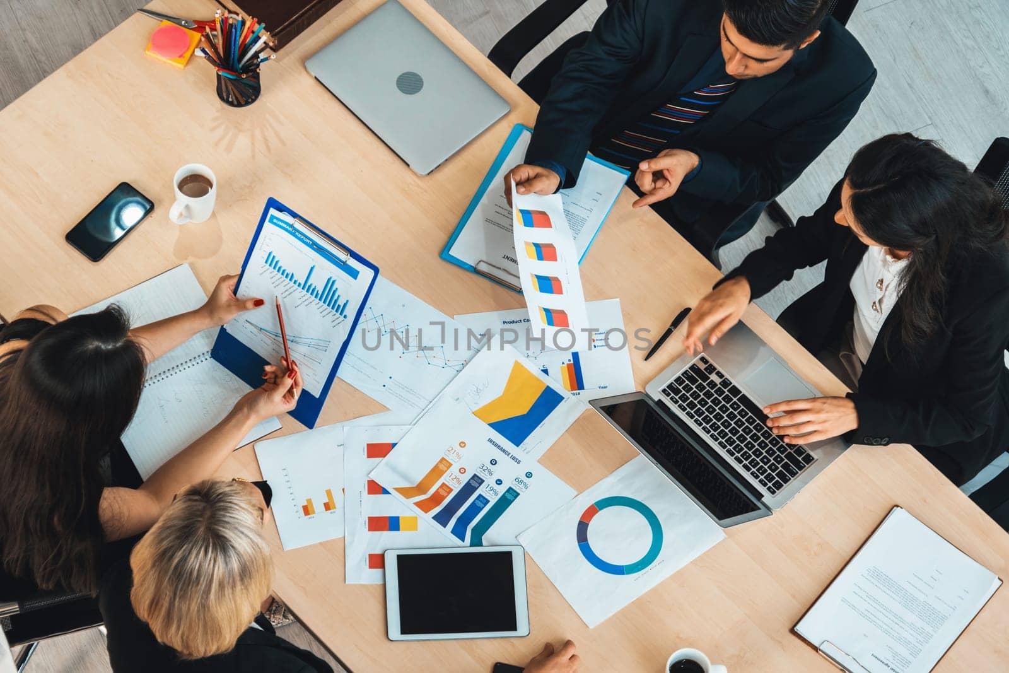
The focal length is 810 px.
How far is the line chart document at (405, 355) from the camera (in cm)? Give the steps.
Edges: (371, 290), (475, 353)
Real span ≈ 23.0 cm
Span in pixels = √((475 - 371)² + (353 - 290)²) = 122 px
Distance = focal length · real span / span in pixels = 810 · 23.0 / 122 = 152.7 cm
